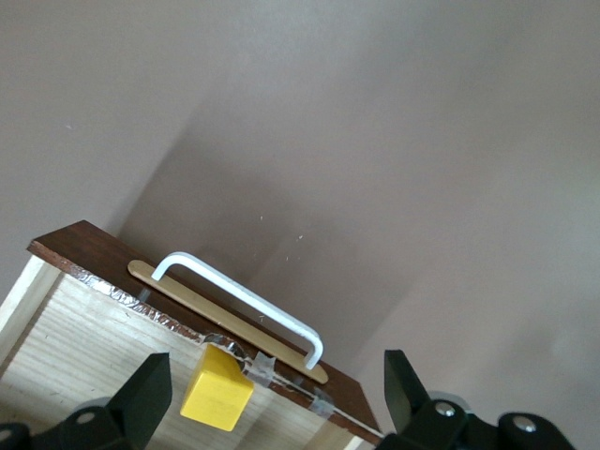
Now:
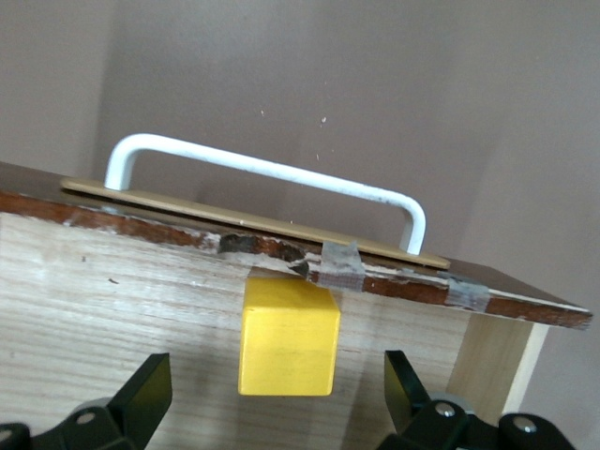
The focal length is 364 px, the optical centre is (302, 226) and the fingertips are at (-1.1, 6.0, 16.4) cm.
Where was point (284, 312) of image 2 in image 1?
[223, 379]
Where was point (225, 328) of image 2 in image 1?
[183, 365]
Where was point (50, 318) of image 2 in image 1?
[79, 323]
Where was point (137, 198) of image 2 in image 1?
[164, 289]
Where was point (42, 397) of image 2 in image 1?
[53, 367]
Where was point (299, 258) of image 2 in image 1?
[242, 357]
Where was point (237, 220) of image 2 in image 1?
[217, 321]
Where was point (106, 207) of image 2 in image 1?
[145, 289]
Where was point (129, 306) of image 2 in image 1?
[131, 332]
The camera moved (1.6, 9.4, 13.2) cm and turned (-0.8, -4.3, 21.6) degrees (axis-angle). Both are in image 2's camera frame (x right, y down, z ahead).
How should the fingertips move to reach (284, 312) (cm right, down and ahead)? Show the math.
Match in image 1: (223, 379)
Lens distortion: small
With the camera's turn undone = (223, 379) rotated by (0.8, 4.3, -21.6) degrees = (311, 385)
Shift in y = 385 − 312 = 73 px
Pixels from centre = 385 − 226 = 159 px
Depth = (focal length × move down − pixels from centre × move ahead) / shift = (364 × 9.4 − 159 × 13.2) / 73 = (3421.6 − 2098.8) / 73 = 1322.8 / 73 = 18.1 cm
Right of the camera = (x − centre x) × depth / focal length = (284 − 302) × 18.1 / 364 = -0.9 cm
Down from the camera = (y − centre y) × depth / focal length = (312 − 226) × 18.1 / 364 = 4.3 cm
From the fingertips = (right, down, depth) − fingertips = (-0.9, 4.3, 18.1) − (-1.1, 6.0, 16.4) = (0.2, -1.7, 1.7) cm
Between the fingers? no
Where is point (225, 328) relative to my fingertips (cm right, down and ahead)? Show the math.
Match in image 1: (183, 365)
Lens distortion: small
With the camera's turn undone = (183, 365) rotated by (0.8, 4.3, -21.6) degrees = (269, 385)
Shift in y = 385 − 328 = 57 px
Pixels from centre = 385 − 226 = 159 px
Depth = (focal length × move down − pixels from centre × move ahead) / shift = (364 × 9.4 − 159 × 13.2) / 57 = (3421.6 − 2098.8) / 57 = 1322.8 / 57 = 23.2 cm
Right of the camera = (x − centre x) × depth / focal length = (225 − 302) × 23.2 / 364 = -4.9 cm
Down from the camera = (y − centre y) × depth / focal length = (328 − 226) × 23.2 / 364 = 6.5 cm
From the fingertips = (right, down, depth) − fingertips = (-4.9, 6.5, 23.2) − (-1.1, 6.0, 16.4) = (-3.8, 0.5, 6.8) cm
Between the fingers? no
